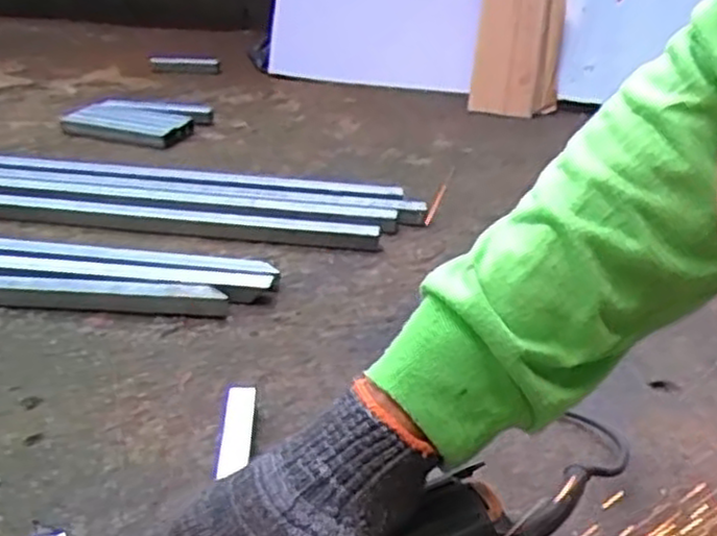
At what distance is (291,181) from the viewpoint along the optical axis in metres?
0.920

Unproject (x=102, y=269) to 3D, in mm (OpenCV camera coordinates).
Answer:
(-232, 1, 703)

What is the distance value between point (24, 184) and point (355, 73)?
1221 mm

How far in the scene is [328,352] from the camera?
2.119ft

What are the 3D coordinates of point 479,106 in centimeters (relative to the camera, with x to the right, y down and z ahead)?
(19.0, -25.3, 122.1)

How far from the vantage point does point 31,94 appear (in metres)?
1.217

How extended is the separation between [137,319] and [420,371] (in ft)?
1.389

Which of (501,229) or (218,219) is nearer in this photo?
(501,229)

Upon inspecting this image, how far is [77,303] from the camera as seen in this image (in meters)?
0.678

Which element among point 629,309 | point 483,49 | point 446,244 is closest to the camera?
point 629,309

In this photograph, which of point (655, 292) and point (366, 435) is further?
point (655, 292)

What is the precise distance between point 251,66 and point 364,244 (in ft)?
2.224

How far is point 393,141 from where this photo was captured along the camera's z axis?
1.116 metres

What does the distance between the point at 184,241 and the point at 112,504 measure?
35.8 cm

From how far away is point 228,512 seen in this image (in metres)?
0.310

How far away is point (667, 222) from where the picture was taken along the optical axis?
318 mm

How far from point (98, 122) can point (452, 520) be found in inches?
34.36

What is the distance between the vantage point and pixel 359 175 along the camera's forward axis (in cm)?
98.6

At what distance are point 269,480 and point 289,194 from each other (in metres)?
0.600

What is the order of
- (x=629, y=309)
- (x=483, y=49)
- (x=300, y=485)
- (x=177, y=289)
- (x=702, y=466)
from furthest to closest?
(x=483, y=49) > (x=177, y=289) > (x=702, y=466) > (x=629, y=309) > (x=300, y=485)

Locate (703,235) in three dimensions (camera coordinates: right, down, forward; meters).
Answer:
(0.142, -0.013, 0.319)

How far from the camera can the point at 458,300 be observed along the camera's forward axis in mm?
313
